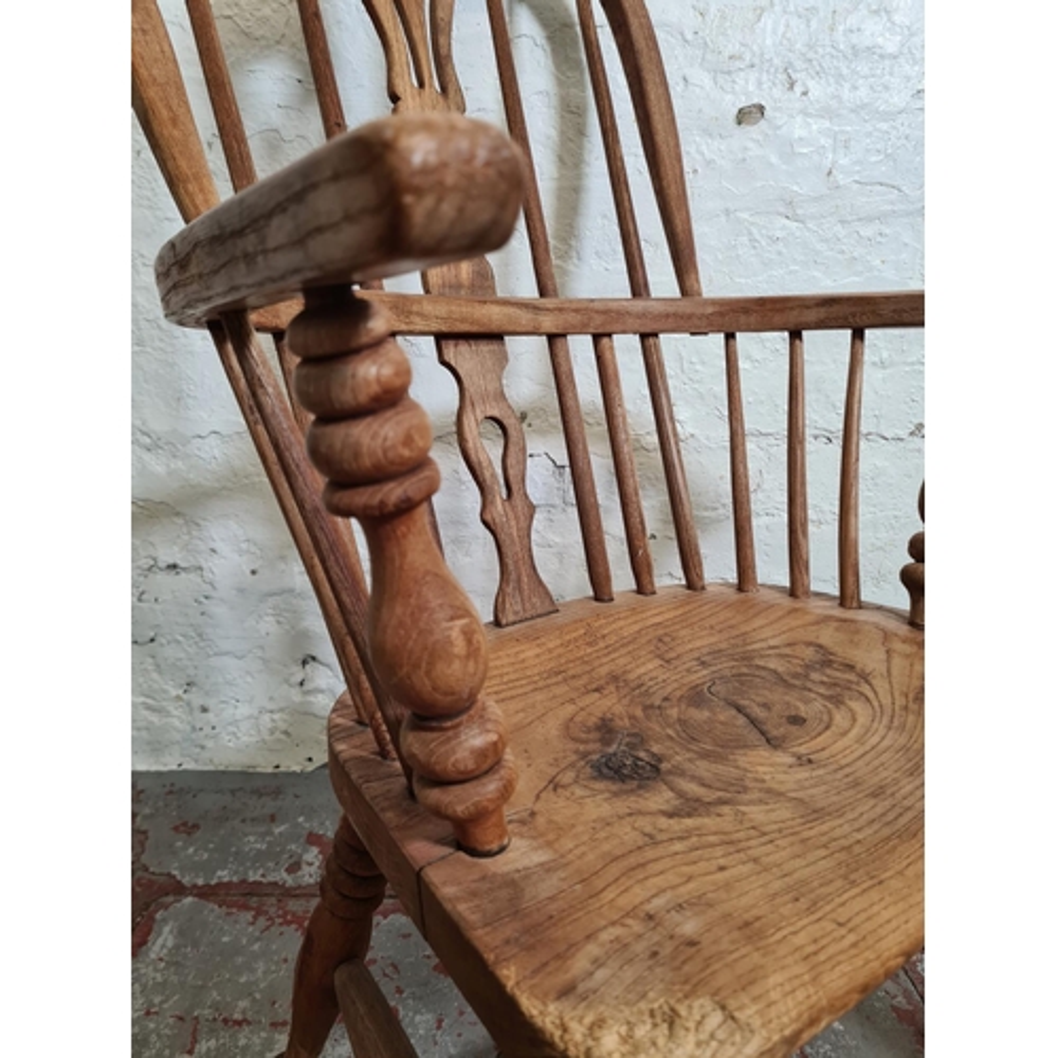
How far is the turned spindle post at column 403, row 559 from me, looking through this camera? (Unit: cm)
Estimated at 43.9 centimetres.
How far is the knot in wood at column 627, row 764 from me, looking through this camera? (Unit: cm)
Estimated at 60.8 centimetres.
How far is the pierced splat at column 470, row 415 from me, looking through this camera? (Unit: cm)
Estimated at 76.5 centimetres.
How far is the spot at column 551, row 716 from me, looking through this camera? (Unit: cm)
Estimated at 65.9 centimetres.
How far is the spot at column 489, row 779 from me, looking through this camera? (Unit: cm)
Estimated at 48.7 centimetres.
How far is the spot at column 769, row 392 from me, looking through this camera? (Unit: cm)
Estimated at 111.3 centimetres.
